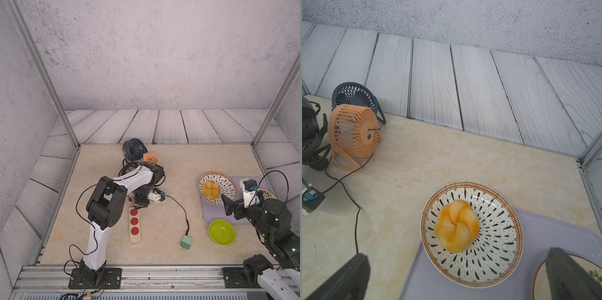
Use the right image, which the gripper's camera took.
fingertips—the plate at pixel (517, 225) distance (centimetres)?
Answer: around 28.6 centimeters
